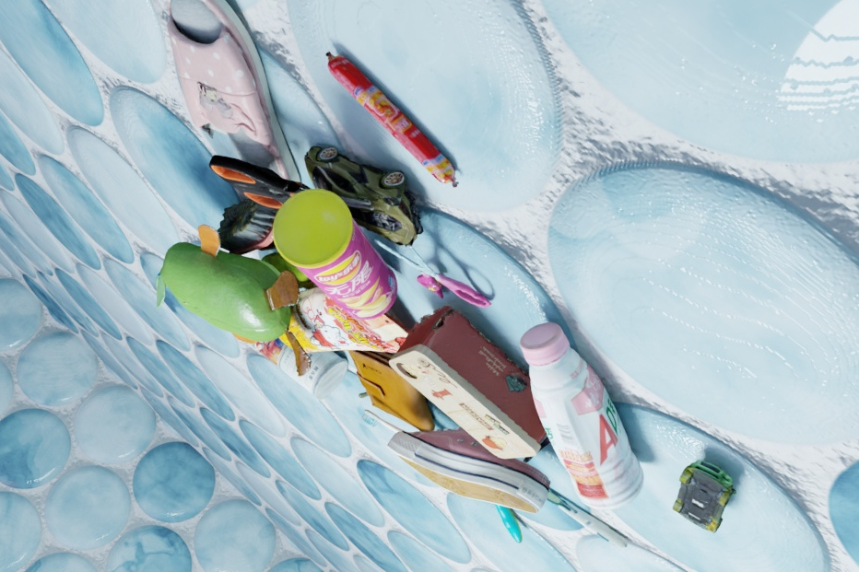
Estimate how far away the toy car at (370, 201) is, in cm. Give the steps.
Edge pixels: (304, 161), (419, 218)
Physical size across the view ≈ 12.4 cm
Size in the image = sqrt((419 - 304)^2 + (218 - 161)^2) = 128 px
Focal length ≈ 850 px
Distance = focal length * physical size / size in the image = 850 * 12.4 / 128 = 82.3 cm
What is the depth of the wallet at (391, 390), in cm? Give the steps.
Edge pixels: (354, 350), (427, 430)
Physical size across the view ≈ 14.6 cm
Size in the image = sqrt((427 - 354)^2 + (430 - 350)^2) = 108 px
Distance = focal length * physical size / size in the image = 850 * 14.6 / 108 = 114.9 cm
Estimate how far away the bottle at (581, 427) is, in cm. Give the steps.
Edge pixels: (533, 326), (622, 505)
Physical size across the view ≈ 18.7 cm
Size in the image = sqrt((622 - 533)^2 + (505 - 326)^2) = 200 px
Distance = focal length * physical size / size in the image = 850 * 18.7 / 200 = 79.5 cm
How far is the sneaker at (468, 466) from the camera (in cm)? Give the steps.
Edge pixels: (396, 432), (541, 507)
Physical size across the view ≈ 19.6 cm
Size in the image = sqrt((541 - 396)^2 + (507 - 432)^2) = 163 px
Distance = focal length * physical size / size in the image = 850 * 19.6 / 163 = 102.2 cm
